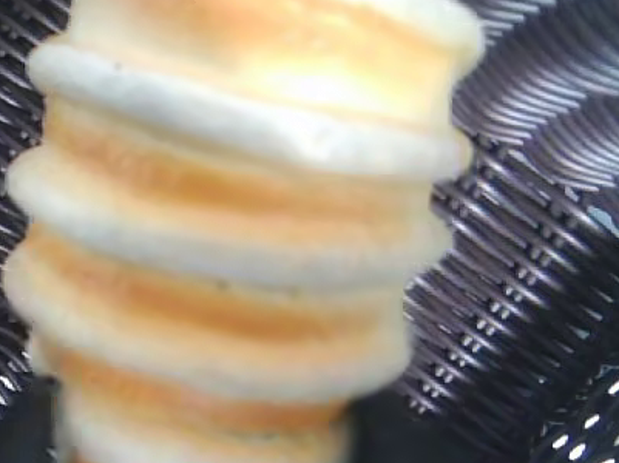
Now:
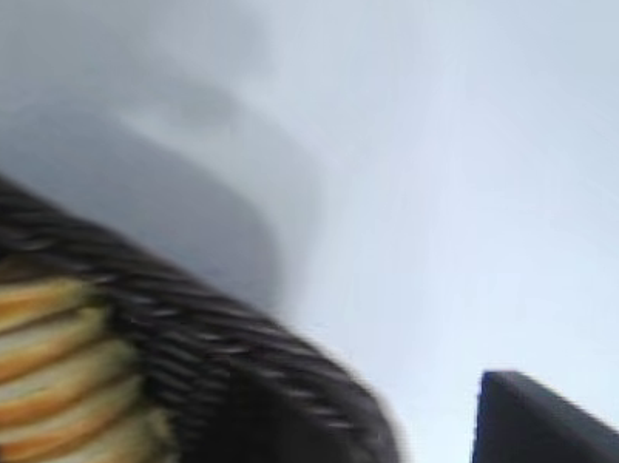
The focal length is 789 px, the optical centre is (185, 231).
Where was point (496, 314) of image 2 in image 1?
out of view
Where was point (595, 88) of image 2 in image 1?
out of view
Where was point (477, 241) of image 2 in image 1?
out of view
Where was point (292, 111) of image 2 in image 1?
out of view
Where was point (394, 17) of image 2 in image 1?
out of view
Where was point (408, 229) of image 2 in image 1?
out of view
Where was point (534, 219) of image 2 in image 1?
out of view
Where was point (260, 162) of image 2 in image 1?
out of view
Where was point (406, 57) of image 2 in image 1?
out of view
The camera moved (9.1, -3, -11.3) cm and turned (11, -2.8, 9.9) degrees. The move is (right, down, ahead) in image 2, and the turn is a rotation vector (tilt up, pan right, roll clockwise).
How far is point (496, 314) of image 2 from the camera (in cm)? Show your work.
Match in image 1: out of view, so can't triangulate
Estimated depth ≈ 30.1 cm
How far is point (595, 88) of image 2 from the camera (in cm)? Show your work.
Match in image 1: out of view, so can't triangulate
Estimated depth ≈ 30.1 cm
